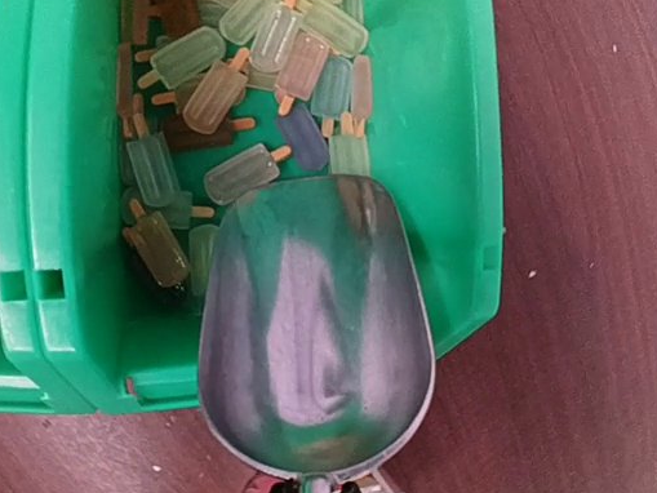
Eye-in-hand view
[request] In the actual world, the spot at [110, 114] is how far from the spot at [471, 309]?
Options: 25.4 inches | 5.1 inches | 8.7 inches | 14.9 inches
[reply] 5.1 inches
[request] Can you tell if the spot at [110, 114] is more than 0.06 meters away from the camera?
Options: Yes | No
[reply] Yes
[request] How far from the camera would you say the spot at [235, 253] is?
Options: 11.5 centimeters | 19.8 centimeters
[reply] 11.5 centimeters
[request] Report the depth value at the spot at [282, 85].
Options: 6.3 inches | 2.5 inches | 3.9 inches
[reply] 6.3 inches
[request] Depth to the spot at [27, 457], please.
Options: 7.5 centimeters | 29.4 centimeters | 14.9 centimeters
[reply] 14.9 centimeters
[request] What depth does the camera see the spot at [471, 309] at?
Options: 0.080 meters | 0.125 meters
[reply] 0.125 meters
